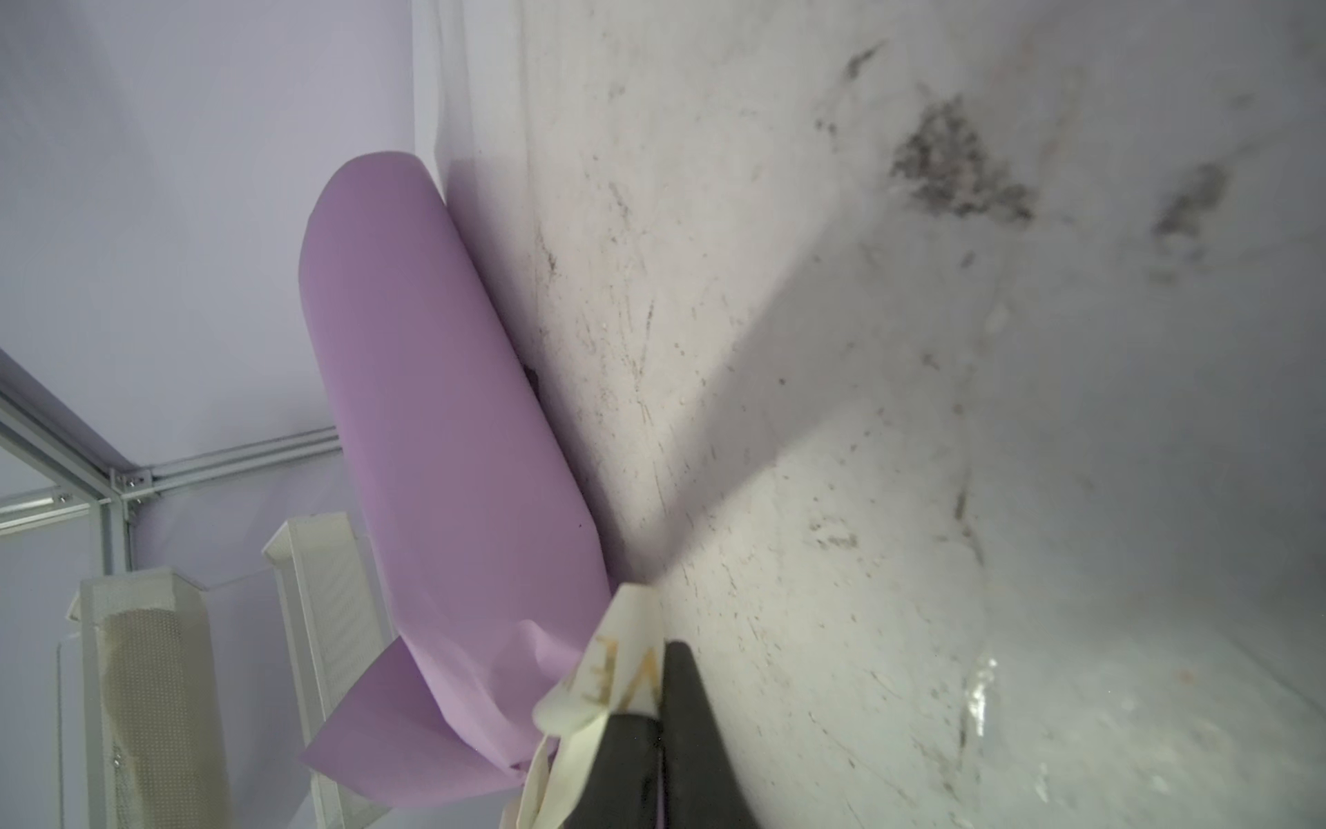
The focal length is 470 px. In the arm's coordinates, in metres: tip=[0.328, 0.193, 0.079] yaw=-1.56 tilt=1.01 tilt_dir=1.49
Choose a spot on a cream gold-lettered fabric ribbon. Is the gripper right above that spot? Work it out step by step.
Cream gold-lettered fabric ribbon: pixel (615, 683)
Going straight down, the gripper lands at: (839, 554)
Gap right in the image ≈ 0.007 m, after correcting for the viewing angle (in raw pixels, the point is left of the landing spot)
Gap up in the image ≈ 0.010 m, after correcting for the viewing angle (in raw pixels, the point is below the landing spot)
Image right, in the arm's axes = (cos(yaw), sin(yaw)) = (cos(-1.56), sin(-1.56)) = (0.011, -1.000)
Image up, in the arm's axes = (-sin(yaw), cos(yaw)) = (1.000, 0.011)
Move = gap right * image right + gap up * image up = 0.007 * (0.011, -1.000) + 0.010 * (1.000, 0.011) = (0.010, -0.007) m
Goal = tip + move = (0.328, 0.193) + (0.010, -0.007) = (0.338, 0.186) m
Length of the move = sqrt(0.010^2 + (-0.007)^2) = 0.012 m
Lined up (within 0.02 m)? 0.012 < 0.02, so yes
